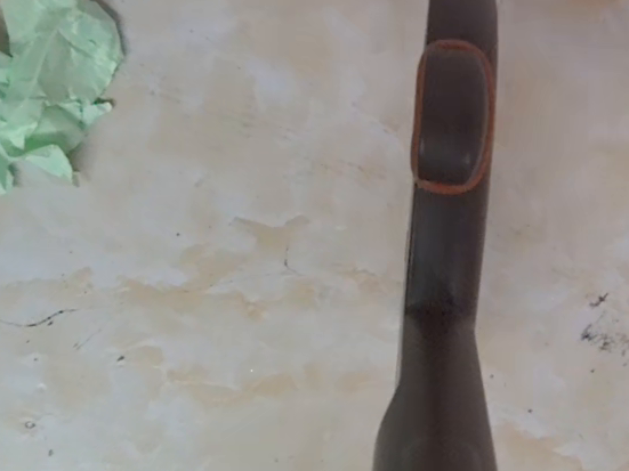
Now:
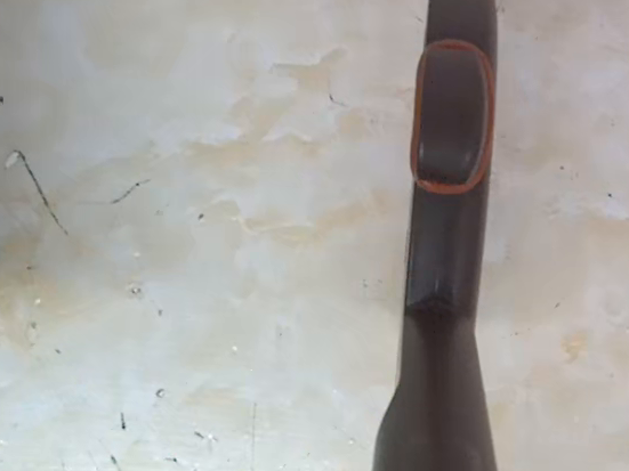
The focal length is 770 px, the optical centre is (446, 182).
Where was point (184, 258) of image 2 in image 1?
[92, 399]
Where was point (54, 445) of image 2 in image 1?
out of view
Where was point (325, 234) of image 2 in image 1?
[247, 400]
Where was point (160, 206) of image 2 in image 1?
[80, 340]
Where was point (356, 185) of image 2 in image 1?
[290, 355]
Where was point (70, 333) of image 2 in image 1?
out of view
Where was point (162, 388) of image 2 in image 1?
out of view
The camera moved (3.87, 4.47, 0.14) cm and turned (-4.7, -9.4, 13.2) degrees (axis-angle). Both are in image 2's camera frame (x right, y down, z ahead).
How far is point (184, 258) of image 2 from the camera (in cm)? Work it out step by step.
Match in image 1: (92, 399)
Lens distortion: small, but non-square pixels can throw off triangulation
Depth by eye ≈ 30.3 cm
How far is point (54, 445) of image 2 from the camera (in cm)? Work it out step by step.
Match in image 1: out of view, so can't triangulate
Depth by eye ≈ 29.7 cm
